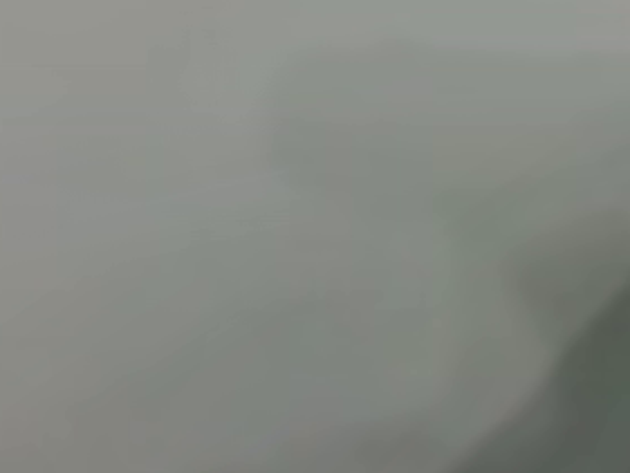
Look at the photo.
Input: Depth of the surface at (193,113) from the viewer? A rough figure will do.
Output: 26cm
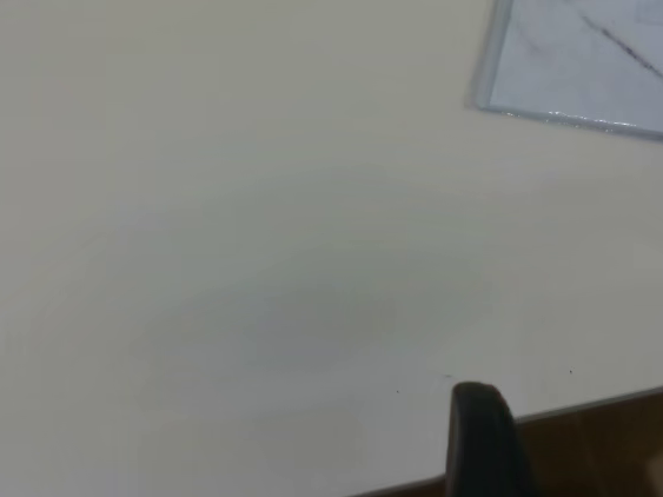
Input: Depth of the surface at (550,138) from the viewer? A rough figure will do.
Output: 55cm
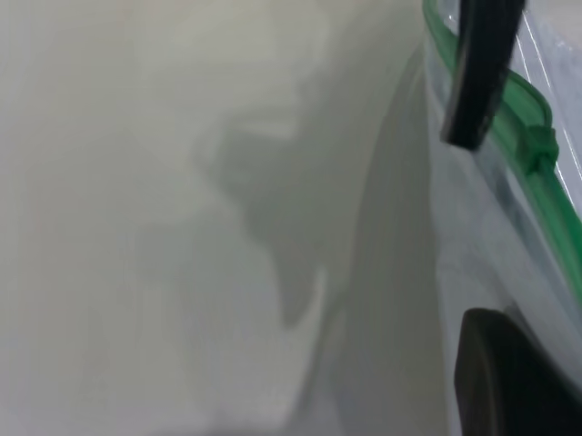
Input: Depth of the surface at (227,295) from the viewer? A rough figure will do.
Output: 28cm
